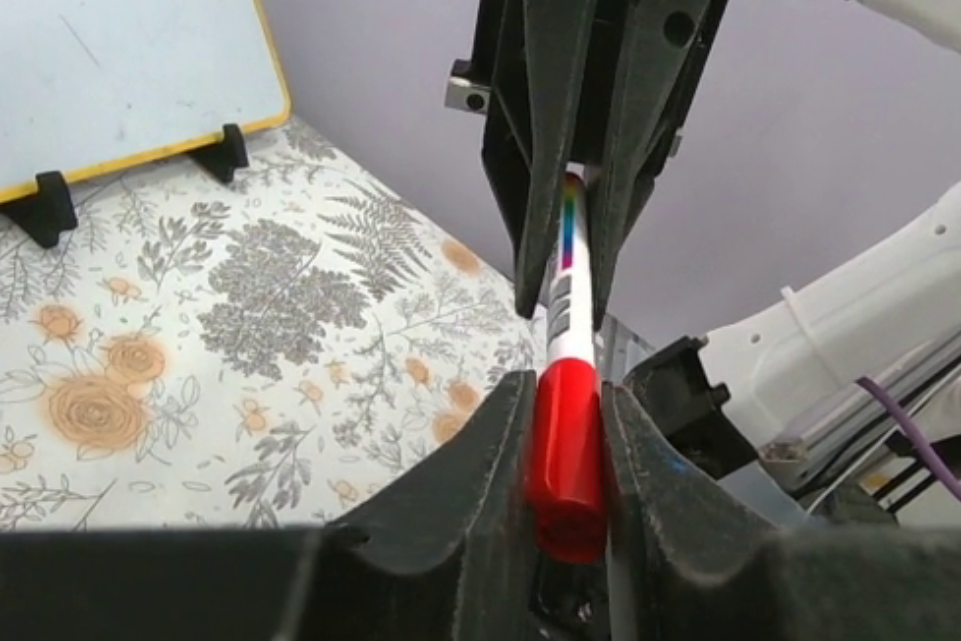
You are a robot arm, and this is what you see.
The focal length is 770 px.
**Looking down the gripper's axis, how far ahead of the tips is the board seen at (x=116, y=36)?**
About 33.2 centimeters.

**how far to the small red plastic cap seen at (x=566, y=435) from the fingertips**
About 2.2 centimeters.

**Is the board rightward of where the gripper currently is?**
No.

